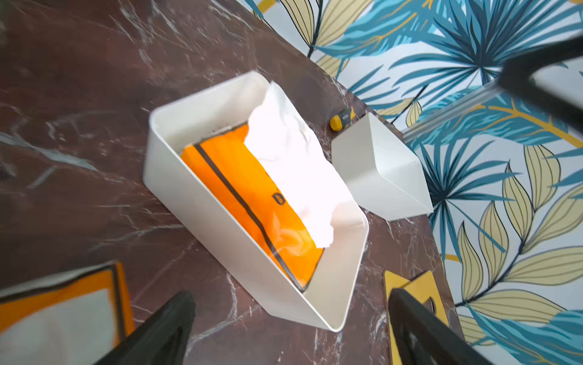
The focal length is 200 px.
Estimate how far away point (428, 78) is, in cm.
62.8
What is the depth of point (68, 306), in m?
0.09
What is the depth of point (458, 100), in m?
0.70
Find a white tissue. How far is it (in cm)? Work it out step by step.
Position in the image: (293, 158)
Edges: (274, 182), (322, 149)
Span in the image = sqrt((322 - 274)^2 + (182 - 149)^2) = 58 px
True span ≈ 5.8 cm
Distance from the camera = focal length * true span / span in the image = 200 * 5.8 / 58 = 20.0 cm
